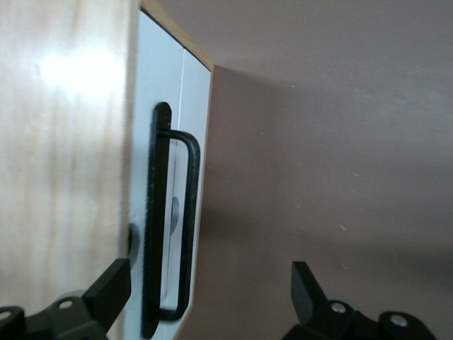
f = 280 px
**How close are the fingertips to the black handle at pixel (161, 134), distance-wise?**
10.6cm

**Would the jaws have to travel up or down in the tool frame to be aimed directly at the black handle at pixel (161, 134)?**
up

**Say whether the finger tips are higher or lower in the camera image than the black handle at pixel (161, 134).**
lower

